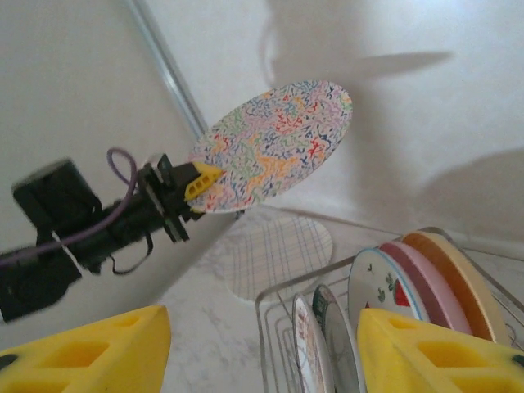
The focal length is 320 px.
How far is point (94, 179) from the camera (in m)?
0.708
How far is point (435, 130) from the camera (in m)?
0.458
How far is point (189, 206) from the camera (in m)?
0.402
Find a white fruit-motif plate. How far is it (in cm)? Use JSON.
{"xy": [312, 370], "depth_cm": 43.8}
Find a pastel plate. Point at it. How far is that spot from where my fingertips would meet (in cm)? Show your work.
Where the fingertips would meet: pixel (263, 323), depth: about 9.3 cm
Pastel plate: pixel (443, 306), depth: about 29.7 cm
Forward = object depth - fingertip depth = 29.7 - 9.3 = 20.4 cm
Right of the fingertips: about 16.8 cm
Down from the fingertips: about 6.4 cm
Straight-line distance = sqrt(forward^2 + right^2 + down^2) = sqrt(20.4^2 + 16.8^2 + 6.4^2) = 27.2 cm
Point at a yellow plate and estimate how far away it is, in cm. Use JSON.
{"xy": [483, 313], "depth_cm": 28.7}
